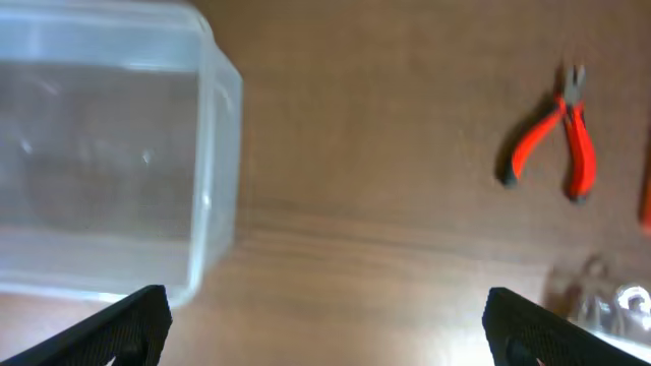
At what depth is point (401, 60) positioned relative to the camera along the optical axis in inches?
11.21

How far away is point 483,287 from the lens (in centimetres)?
28.9

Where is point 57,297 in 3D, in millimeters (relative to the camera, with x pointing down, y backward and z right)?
(112, -318, -258)

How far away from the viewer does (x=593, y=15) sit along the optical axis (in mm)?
272

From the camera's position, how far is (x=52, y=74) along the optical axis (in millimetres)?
307

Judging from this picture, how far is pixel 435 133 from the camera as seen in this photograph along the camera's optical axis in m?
0.286

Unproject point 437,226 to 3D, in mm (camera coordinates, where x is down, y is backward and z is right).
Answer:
(39, -289, 101)

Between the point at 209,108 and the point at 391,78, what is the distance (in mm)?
162

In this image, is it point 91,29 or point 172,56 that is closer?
point 91,29

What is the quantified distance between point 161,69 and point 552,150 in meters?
0.353

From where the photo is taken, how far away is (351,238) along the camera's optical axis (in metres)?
0.295

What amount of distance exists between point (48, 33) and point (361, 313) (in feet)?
1.111

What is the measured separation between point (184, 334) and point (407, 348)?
0.208 metres

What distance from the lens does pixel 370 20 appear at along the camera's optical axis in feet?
0.936

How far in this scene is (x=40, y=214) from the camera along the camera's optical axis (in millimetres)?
315

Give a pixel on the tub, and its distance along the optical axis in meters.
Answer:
(112,163), 0.307 meters

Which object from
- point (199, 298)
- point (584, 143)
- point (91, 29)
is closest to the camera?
point (91, 29)

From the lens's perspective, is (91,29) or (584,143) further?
(584,143)
